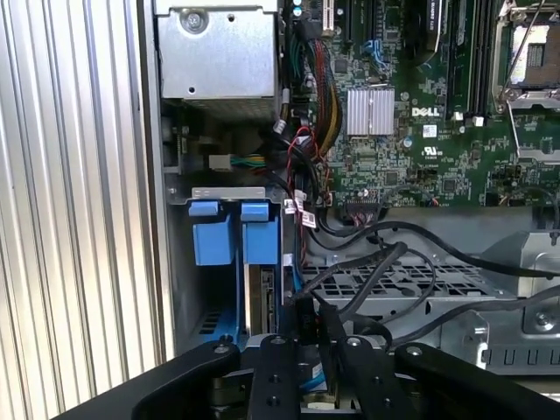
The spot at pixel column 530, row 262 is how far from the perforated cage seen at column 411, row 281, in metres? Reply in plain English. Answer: roughly 0.092 metres
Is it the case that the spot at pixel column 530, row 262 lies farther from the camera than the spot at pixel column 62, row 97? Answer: No
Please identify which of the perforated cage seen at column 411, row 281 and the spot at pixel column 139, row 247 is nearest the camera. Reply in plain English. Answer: The perforated cage seen at column 411, row 281 is nearer.
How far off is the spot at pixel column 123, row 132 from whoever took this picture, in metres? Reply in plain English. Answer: Roughly 0.353 metres.
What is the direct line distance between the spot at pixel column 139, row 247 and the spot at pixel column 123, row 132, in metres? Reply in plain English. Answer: They're about 0.121 metres apart.
